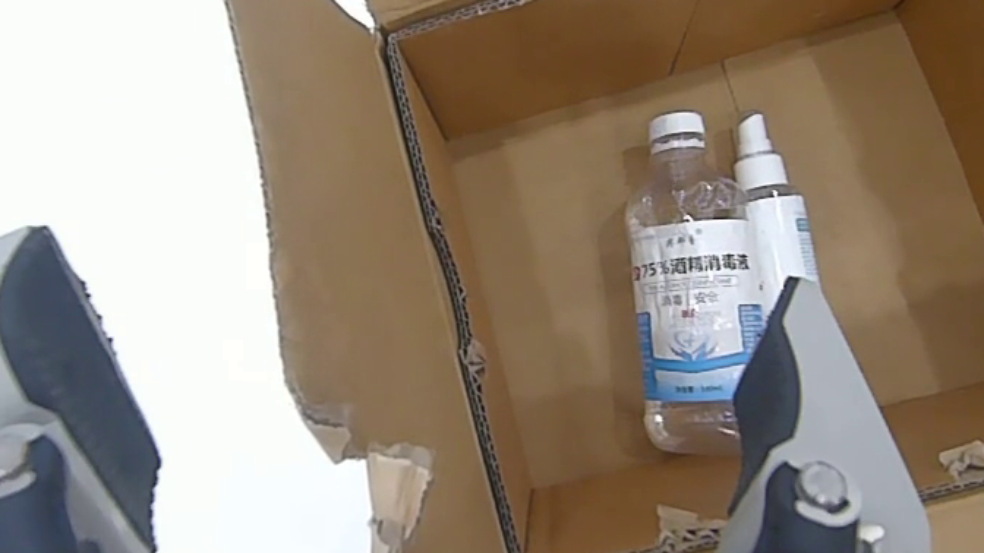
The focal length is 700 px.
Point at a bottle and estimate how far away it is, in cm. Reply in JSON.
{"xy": [697, 299], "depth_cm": 35.3}
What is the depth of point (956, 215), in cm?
39.5
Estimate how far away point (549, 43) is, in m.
0.346
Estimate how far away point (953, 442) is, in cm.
28.2
